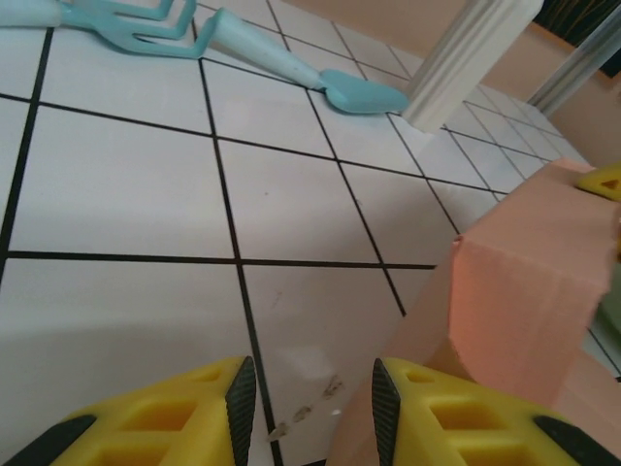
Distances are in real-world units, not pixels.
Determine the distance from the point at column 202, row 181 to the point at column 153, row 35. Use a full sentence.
Going straight from the point at column 202, row 181 to the point at column 153, row 35 covers 15.1 centimeters.

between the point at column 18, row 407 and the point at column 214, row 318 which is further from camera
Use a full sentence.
Of the point at column 18, row 407 and the point at column 214, row 318, the one sitting further away is the point at column 214, row 318.

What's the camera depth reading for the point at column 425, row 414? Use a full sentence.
The range from the camera to the point at column 425, row 414 is 6.5 centimeters.

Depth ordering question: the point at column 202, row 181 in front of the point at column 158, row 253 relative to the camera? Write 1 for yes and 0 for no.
0

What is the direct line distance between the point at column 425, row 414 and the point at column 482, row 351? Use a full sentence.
Measured point to point, the point at column 425, row 414 and the point at column 482, row 351 are 4.9 centimeters apart.

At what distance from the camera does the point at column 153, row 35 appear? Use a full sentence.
The depth of the point at column 153, row 35 is 29.4 centimeters.

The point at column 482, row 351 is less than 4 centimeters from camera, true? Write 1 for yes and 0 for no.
0

